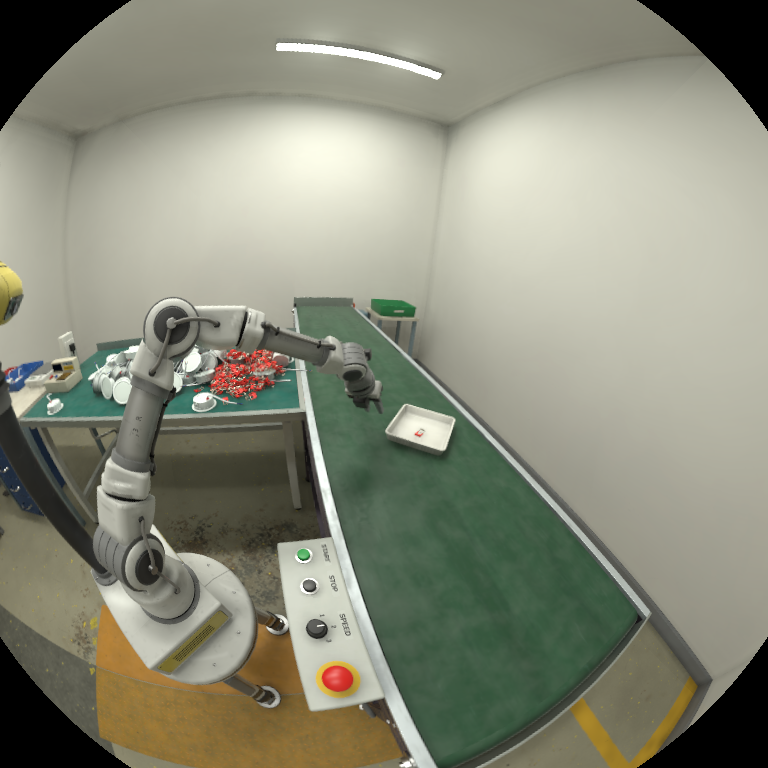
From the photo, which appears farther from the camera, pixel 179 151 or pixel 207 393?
pixel 179 151

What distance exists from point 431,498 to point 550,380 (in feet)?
4.37

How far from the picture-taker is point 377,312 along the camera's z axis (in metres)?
2.48

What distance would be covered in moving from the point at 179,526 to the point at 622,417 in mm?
2345

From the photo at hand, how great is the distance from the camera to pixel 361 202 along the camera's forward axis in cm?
226.6

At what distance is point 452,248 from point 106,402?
9.139 feet

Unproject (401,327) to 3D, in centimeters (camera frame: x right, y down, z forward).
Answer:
(19.4, -62.7, 302.8)

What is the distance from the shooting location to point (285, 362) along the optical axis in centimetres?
110.6

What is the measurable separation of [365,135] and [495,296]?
6.636 feet

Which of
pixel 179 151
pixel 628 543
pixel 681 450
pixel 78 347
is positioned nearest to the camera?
pixel 681 450

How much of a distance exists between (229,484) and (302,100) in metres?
3.27

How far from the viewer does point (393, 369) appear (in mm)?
1242

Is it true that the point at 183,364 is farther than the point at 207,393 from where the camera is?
Yes

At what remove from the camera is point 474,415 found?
7.418 ft

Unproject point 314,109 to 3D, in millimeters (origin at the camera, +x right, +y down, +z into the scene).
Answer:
(-657, -2594, 1637)

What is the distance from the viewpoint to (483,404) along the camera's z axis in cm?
216.3

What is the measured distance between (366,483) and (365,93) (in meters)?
3.02

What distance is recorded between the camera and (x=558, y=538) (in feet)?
1.58

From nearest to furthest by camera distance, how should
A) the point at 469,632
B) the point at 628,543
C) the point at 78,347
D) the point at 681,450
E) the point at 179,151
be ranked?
1. the point at 469,632
2. the point at 681,450
3. the point at 628,543
4. the point at 179,151
5. the point at 78,347

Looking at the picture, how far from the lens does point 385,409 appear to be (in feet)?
3.04

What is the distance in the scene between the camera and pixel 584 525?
1.18 m

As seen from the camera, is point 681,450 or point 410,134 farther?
point 410,134

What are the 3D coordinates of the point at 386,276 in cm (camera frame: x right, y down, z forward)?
(2.6, -110.5, 270.5)
